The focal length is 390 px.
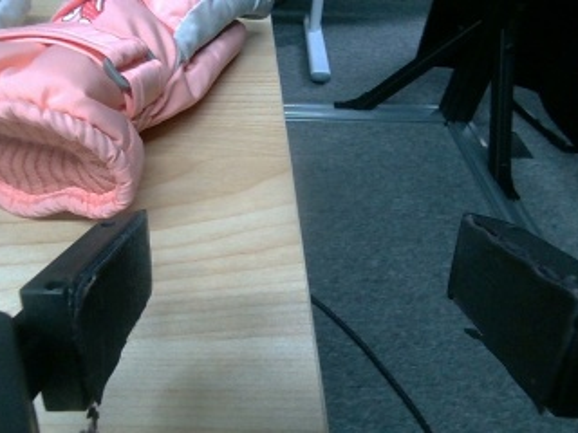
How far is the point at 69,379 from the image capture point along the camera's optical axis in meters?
0.062

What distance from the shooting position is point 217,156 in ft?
0.583

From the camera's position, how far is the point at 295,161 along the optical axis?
1120 millimetres

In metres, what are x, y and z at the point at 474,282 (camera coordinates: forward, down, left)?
(0.088, 0.014, -0.040)

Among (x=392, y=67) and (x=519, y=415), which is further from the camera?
(x=392, y=67)

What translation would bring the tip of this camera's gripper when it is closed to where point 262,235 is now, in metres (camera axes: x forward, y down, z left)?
(0.036, 0.001, 0.011)

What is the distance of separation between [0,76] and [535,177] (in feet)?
4.351

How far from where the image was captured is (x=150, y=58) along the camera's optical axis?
0.151 m

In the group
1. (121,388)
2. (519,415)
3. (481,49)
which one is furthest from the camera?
(481,49)

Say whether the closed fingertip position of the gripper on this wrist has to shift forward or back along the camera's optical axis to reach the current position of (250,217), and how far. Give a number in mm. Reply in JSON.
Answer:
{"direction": "forward", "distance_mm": 42}

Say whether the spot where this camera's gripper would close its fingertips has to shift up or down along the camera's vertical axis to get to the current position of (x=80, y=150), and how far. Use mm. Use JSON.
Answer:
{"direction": "up", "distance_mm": 27}

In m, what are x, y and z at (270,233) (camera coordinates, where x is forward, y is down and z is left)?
(0.150, 0.007, 0.008)

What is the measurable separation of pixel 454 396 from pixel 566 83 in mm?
1074

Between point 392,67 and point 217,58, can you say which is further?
point 392,67

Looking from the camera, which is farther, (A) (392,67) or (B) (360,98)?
(A) (392,67)

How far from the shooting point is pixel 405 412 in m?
0.708

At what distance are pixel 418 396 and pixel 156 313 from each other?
722 millimetres

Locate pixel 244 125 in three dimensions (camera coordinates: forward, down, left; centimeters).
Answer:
(19.5, -4.5, 2.2)

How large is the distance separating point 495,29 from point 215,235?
1.230 metres

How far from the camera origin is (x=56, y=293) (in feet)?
0.190

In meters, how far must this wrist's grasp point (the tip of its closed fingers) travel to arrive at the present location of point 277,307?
0.029

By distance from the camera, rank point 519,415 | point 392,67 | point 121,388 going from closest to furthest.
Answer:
point 121,388
point 519,415
point 392,67

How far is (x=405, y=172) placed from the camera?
1.131m

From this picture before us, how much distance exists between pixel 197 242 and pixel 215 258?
0.010 metres

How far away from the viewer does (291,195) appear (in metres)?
0.165

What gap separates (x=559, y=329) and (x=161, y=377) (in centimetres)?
9.6

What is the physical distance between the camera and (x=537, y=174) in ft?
3.881
